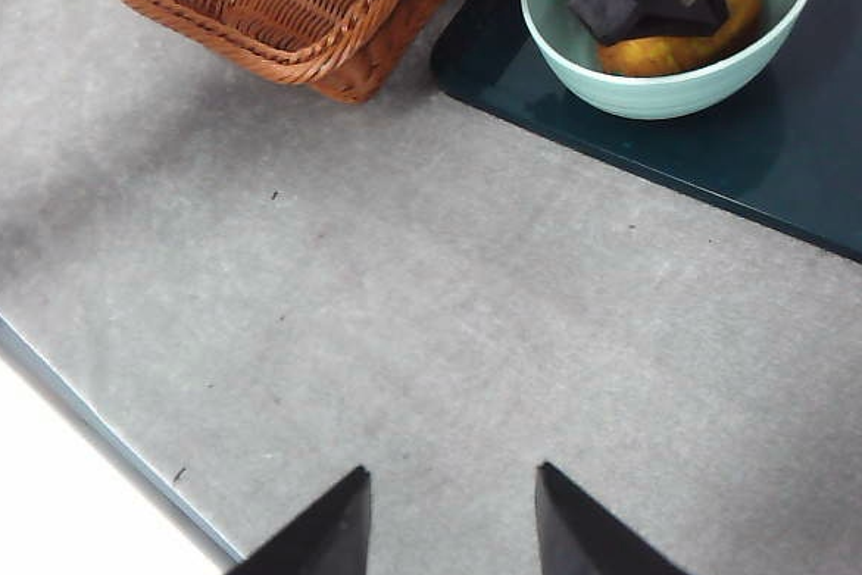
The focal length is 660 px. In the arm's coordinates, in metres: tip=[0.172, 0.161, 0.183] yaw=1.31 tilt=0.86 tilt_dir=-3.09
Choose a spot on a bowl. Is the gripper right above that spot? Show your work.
Bowl: pixel (658, 86)
Where the gripper would land: (586, 566)
Offset right in the image: about 0.052 m
Offset up in the image: about 0.171 m
Image right, in the arm's axes = (cos(yaw), sin(yaw)) = (cos(1.31), sin(1.31)) = (0.258, 0.966)
Image up, in the arm's axes = (-sin(yaw), cos(yaw)) = (-0.966, 0.258)
Move = offset right * image right + offset up * image up = 0.052 * (0.258, 0.966) + 0.171 * (-0.966, 0.258) = (-0.152, 0.094) m
Goal = tip + move = (0.172, 0.161) + (-0.152, 0.094) = (0.020, 0.255) m
Distance to move = sqrt((-0.152)^2 + 0.094^2) = 0.179 m
Lined up (within 0.02 m)? 0.179 >= 0.02, so no
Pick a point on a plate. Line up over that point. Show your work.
Plate: pixel (836, 137)
Where the gripper would land: (586, 566)
Offset right in the image: about 0.123 m
Offset up in the image: about 0.174 m
Image right, in the arm's axes = (cos(yaw), sin(yaw)) = (cos(1.31), sin(1.31)) = (0.258, 0.966)
Image up, in the arm's axes = (-sin(yaw), cos(yaw)) = (-0.966, 0.258)
Move = offset right * image right + offset up * image up = 0.123 * (0.258, 0.966) + 0.174 * (-0.966, 0.258) = (-0.136, 0.164) m
Goal = tip + move = (0.172, 0.161) + (-0.136, 0.164) = (0.036, 0.325) m
Distance to move = sqrt((-0.136)^2 + 0.164^2) = 0.213 m
Lined up already (within 0.02 m)? 0.213 >= 0.02, so no
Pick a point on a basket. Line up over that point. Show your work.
Basket: pixel (284, 22)
Where the gripper would land: (586, 566)
Offset right in the image: about -0.154 m
Offset up in the image: about 0.316 m
Image right, in the arm's axes = (cos(yaw), sin(yaw)) = (cos(1.31), sin(1.31)) = (0.258, 0.966)
Image up, in the arm's axes = (-sin(yaw), cos(yaw)) = (-0.966, 0.258)
Move = offset right * image right + offset up * image up = -0.154 * (0.258, 0.966) + 0.316 * (-0.966, 0.258) = (-0.345, -0.067) m
Goal = tip + move = (0.172, 0.161) + (-0.345, -0.067) = (-0.173, 0.094) m
Distance to move = sqrt((-0.345)^2 + (-0.067)^2) = 0.351 m
Lined up already (within 0.02 m)? 0.351 >= 0.02, so no
